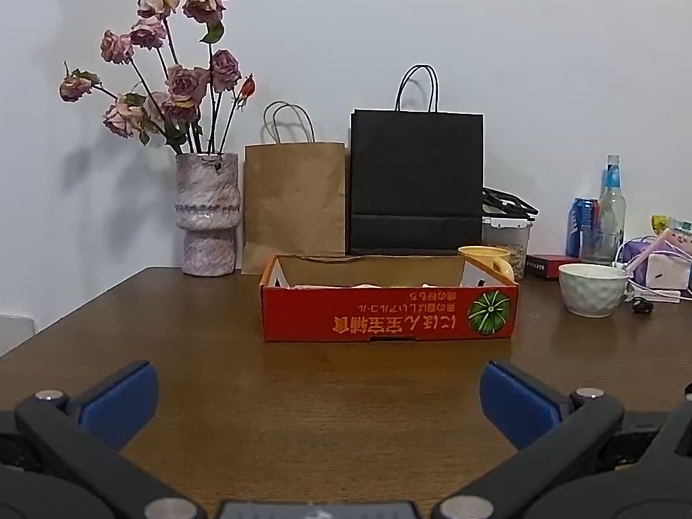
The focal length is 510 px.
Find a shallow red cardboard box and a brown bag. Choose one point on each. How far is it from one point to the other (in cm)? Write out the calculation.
Shallow red cardboard box: pixel (366, 296), depth ≈ 60.9 cm
Brown bag: pixel (295, 183), depth ≈ 100.1 cm
Difference across the image ≈ 21.0 cm
Depth difference = 100.1 − 60.9 = 39.2 cm
Total distance = √(difference across the image² + depth difference²) = √(21.0² + 39.2²) = 44.5 cm
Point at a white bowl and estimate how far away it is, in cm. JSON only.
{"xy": [592, 290], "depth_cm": 68.1}
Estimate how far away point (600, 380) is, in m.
0.479
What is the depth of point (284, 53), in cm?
102.0
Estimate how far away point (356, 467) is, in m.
0.352
